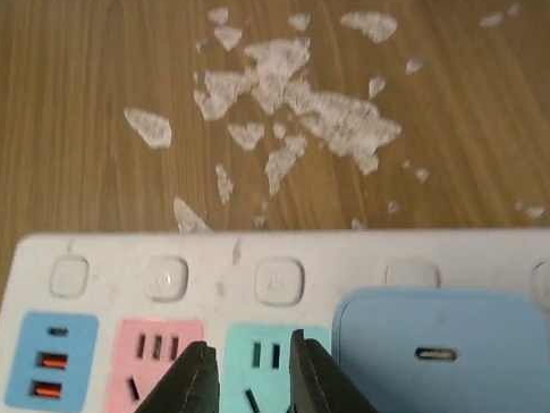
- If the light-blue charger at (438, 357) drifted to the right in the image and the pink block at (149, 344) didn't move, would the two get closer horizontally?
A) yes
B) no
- B
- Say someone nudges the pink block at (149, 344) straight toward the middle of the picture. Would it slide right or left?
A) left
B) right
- B
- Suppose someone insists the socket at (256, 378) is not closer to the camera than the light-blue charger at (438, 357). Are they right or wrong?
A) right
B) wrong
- A
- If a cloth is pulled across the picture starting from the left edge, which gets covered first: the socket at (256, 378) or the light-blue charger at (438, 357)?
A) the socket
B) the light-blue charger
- A
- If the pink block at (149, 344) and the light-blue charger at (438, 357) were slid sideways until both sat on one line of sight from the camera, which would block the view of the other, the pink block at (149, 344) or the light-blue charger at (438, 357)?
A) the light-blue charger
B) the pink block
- A
